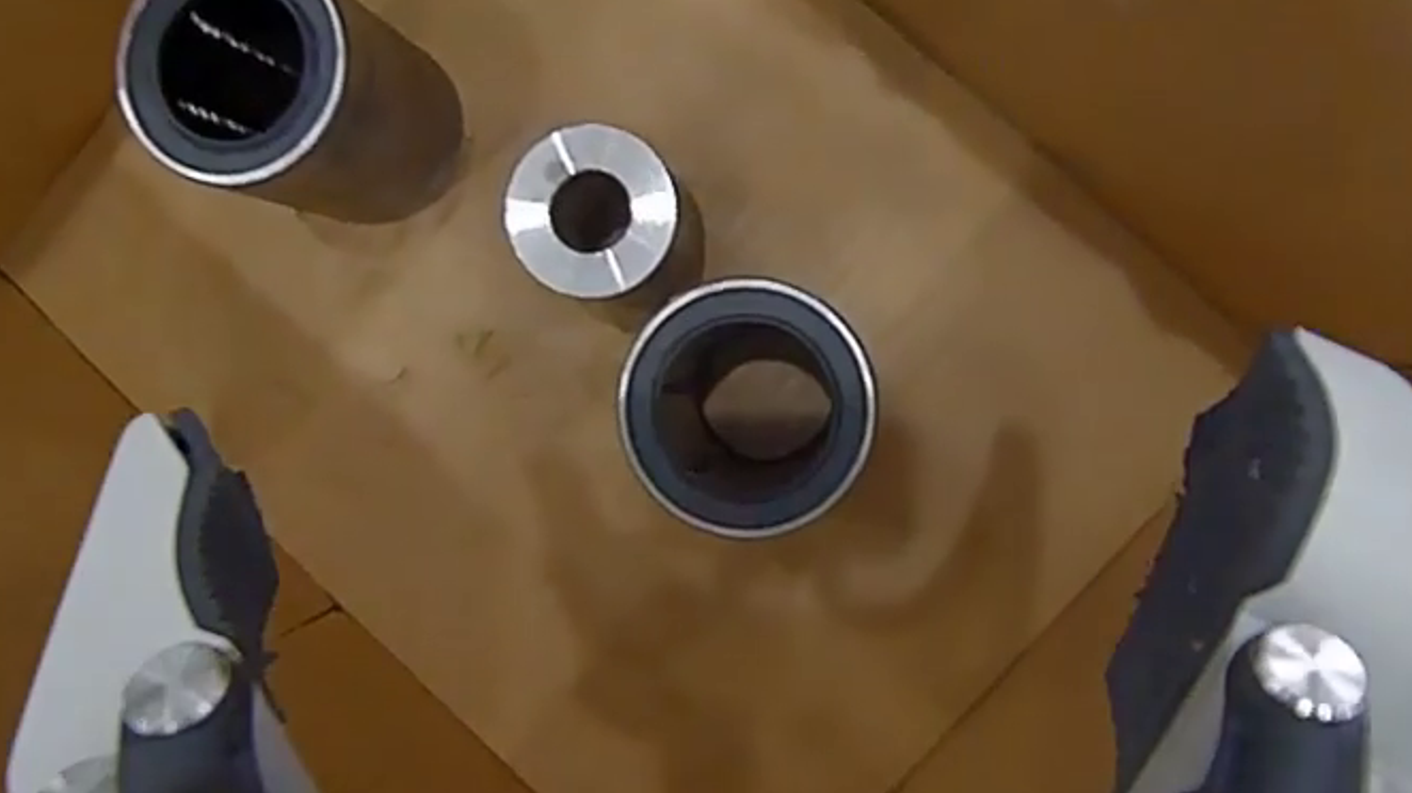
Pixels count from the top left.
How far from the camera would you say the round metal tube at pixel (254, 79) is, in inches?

The round metal tube at pixel (254, 79) is at a depth of 9.1 inches.

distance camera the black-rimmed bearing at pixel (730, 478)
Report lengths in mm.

From where the picture was taken, the black-rimmed bearing at pixel (730, 478) is about 218 millimeters away.

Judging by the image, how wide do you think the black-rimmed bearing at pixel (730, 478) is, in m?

Side to side, the width of the black-rimmed bearing at pixel (730, 478) is about 0.050 meters.

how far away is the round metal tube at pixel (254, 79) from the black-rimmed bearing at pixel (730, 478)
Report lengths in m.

The round metal tube at pixel (254, 79) lies at a distance from the black-rimmed bearing at pixel (730, 478) of about 0.142 meters.

